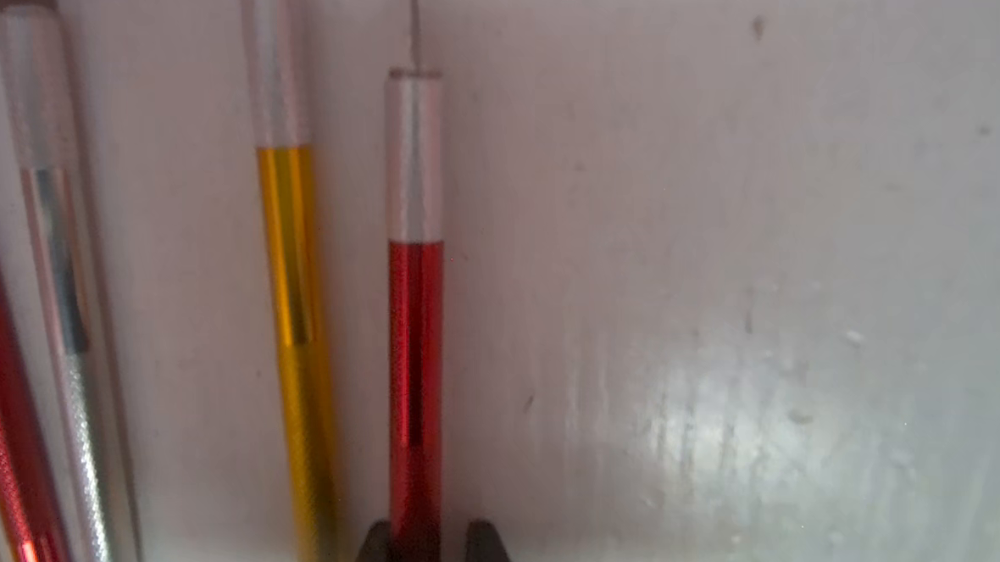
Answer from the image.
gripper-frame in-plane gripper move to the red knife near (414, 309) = left 0.00 m, up 0.04 m
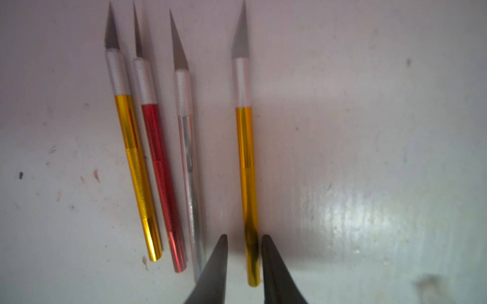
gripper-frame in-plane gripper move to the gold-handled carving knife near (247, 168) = right 0.00 m, up 0.04 m
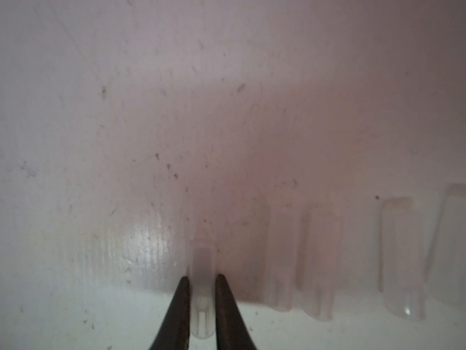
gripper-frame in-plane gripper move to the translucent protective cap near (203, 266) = left 0.00 m, up 0.01 m
